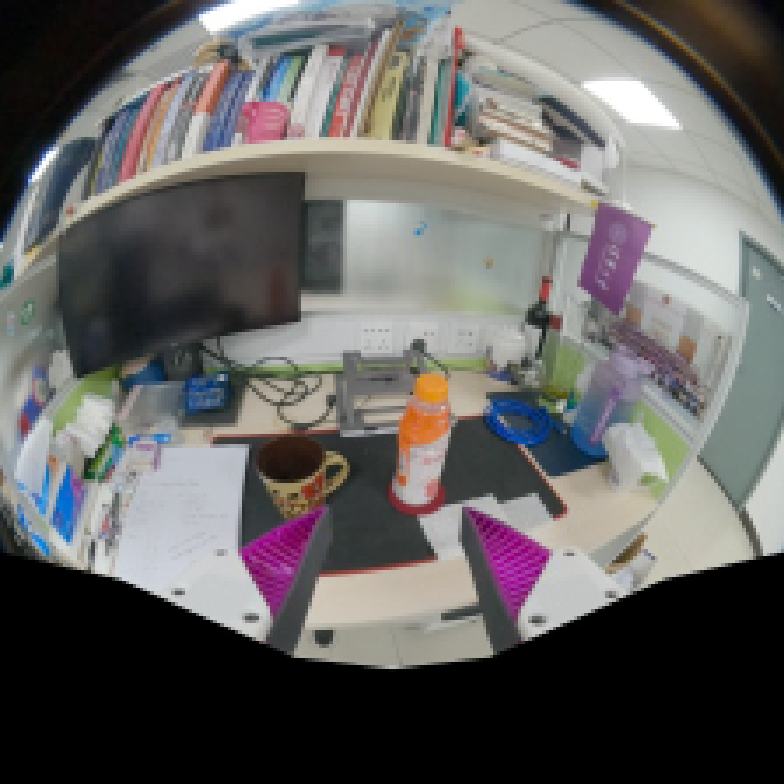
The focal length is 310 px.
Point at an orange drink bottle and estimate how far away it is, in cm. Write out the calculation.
Position in the image: (425, 425)
Edge pixels: (399, 441), (444, 446)
Size in pixels = √((444 - 399)² + (446 - 441)²) = 45 px
Physical size ≈ 5.4 cm
Distance = focal length × physical size / size in pixels = 310 × 5.4 / 45 = 37.2 cm
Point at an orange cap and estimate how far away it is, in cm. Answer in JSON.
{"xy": [428, 386], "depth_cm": 33.1}
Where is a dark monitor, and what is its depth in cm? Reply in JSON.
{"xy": [180, 264], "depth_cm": 41.8}
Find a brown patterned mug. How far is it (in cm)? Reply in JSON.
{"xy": [292, 470], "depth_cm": 40.5}
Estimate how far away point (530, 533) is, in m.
0.379
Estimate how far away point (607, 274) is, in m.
0.426
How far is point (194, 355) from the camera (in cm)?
58.2
